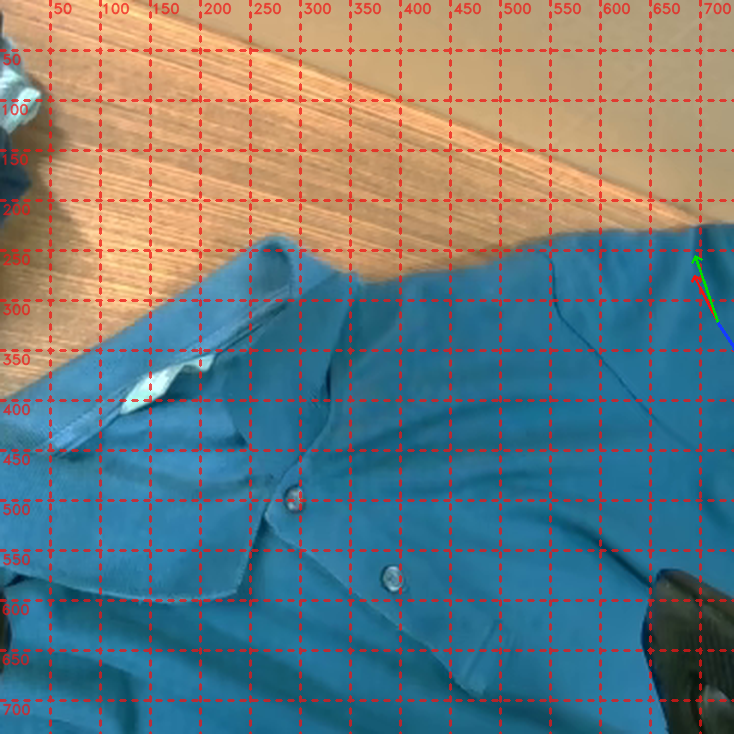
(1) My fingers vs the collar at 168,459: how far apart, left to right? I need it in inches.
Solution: left by 2.8 inches
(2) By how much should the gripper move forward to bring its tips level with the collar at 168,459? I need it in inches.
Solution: 6.8 inches
